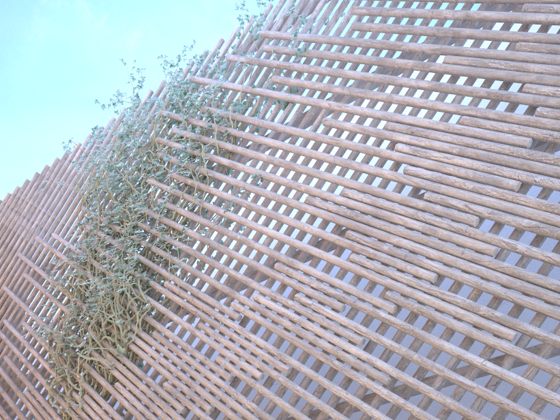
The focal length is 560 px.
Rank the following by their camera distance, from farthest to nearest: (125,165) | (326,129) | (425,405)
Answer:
(125,165) > (326,129) > (425,405)

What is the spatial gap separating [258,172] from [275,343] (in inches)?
35.6

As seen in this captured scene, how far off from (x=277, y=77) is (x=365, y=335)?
159cm

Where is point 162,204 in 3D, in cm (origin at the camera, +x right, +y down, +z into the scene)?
(-61, -2, 314)

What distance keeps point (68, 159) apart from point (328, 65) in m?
2.03

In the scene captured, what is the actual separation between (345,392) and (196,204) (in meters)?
1.46

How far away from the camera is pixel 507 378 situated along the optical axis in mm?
1703

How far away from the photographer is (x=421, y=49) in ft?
9.07

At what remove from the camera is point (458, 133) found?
2406 mm

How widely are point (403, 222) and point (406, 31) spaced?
97 centimetres

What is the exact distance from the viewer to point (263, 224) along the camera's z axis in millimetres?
2787

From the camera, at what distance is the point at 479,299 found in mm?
3259

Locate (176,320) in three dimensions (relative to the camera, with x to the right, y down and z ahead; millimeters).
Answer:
(-489, 488, 2658)

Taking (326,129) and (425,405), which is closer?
(425,405)

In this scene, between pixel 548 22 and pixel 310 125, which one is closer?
pixel 548 22

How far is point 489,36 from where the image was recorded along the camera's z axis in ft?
8.50

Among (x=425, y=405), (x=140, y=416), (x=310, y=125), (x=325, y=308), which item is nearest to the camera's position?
(x=425, y=405)

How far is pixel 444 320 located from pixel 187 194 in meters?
1.65

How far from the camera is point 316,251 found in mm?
2424

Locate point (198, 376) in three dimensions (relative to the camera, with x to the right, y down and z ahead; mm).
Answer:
(-356, 685, 2378)

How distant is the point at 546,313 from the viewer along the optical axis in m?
1.77

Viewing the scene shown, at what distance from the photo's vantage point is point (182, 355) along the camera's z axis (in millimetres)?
2501

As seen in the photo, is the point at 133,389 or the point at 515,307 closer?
the point at 515,307
